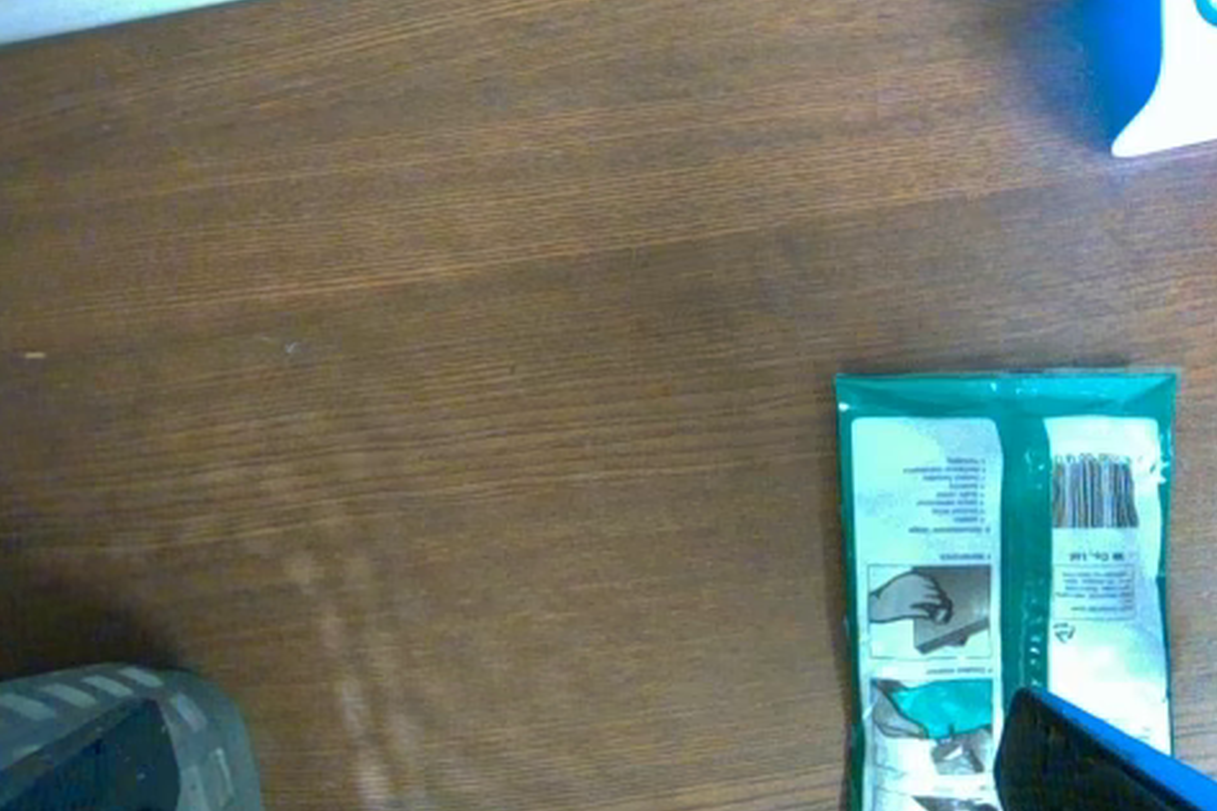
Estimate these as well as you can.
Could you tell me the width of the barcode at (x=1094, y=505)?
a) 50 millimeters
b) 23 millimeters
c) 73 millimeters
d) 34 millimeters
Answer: d)
